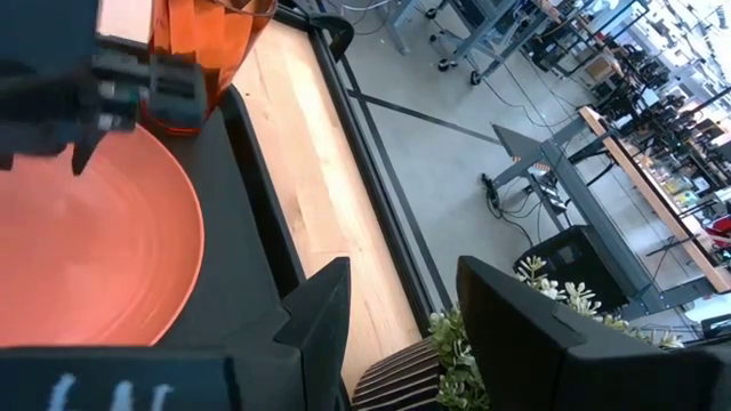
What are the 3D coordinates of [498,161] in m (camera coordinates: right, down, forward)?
(1.108, -0.386, 3.100)

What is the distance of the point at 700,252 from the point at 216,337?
92.30 inches

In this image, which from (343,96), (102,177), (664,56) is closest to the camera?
(102,177)

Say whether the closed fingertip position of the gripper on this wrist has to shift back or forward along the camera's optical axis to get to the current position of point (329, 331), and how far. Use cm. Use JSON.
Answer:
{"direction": "back", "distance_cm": 3.4}

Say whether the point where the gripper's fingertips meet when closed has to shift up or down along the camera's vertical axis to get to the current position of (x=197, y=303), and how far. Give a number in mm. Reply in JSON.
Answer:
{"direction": "down", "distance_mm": 58}

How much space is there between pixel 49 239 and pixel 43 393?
0.944 ft

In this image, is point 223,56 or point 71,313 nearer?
point 71,313

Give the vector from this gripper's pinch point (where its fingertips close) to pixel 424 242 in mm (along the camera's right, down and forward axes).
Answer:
(292, 169, 1847)

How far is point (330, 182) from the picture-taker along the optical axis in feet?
1.528

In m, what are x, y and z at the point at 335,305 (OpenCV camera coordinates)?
(-0.007, 0.021, 0.079)

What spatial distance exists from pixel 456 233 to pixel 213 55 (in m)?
1.988

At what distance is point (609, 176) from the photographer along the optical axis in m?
2.695

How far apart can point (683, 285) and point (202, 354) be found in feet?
8.705

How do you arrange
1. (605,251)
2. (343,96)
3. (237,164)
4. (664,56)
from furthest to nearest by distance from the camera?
(664,56) > (605,251) > (343,96) > (237,164)

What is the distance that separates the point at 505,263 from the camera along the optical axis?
230.0 cm

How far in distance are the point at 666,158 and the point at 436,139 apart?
1437 mm

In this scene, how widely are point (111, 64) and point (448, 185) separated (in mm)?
2299

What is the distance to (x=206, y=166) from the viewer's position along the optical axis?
36.8cm

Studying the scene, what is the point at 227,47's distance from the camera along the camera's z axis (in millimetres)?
305

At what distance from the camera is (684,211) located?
1.997 meters

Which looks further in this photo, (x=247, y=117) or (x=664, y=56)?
(x=664, y=56)

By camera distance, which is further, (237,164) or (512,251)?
(512,251)

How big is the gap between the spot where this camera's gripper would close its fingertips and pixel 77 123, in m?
0.173

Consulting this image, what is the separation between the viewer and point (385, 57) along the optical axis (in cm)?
291.1

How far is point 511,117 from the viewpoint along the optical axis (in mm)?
3931

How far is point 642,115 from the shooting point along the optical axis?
2.375 metres

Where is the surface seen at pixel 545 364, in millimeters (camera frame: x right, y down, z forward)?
(30, 27, 62)
